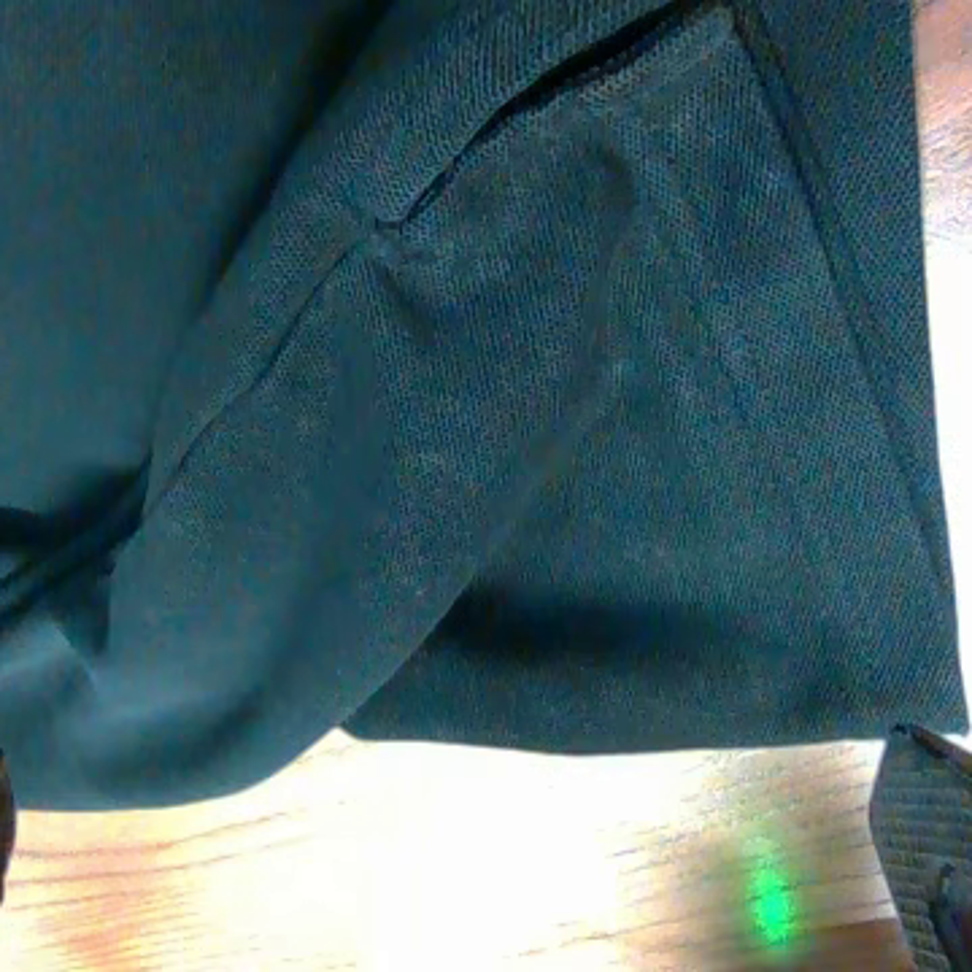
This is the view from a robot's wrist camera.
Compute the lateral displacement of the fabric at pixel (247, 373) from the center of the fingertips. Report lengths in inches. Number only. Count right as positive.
-1.2
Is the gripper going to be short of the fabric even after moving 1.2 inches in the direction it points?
Yes.
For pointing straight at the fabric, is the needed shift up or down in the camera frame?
up
